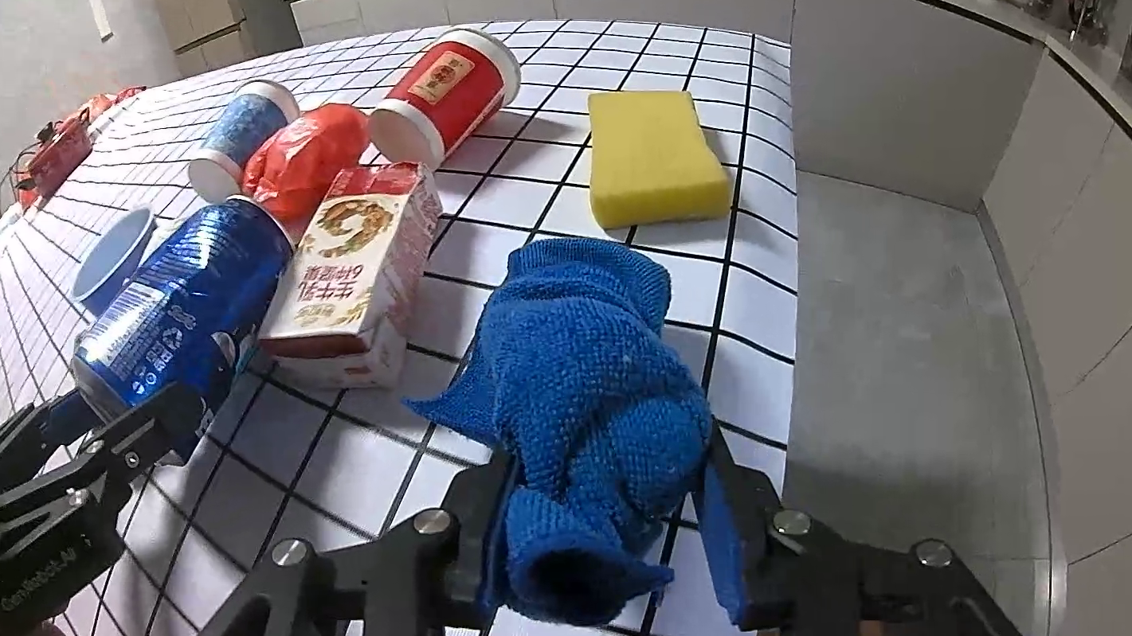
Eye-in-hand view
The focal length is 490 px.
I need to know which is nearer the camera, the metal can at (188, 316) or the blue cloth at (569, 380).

Looks like the blue cloth.

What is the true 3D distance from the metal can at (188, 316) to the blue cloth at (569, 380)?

Around 14.4 centimeters, point to point.

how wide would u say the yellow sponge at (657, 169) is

Around 5.8 centimeters, I'd say.

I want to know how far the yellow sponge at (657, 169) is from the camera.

It's about 21.9 centimeters away.

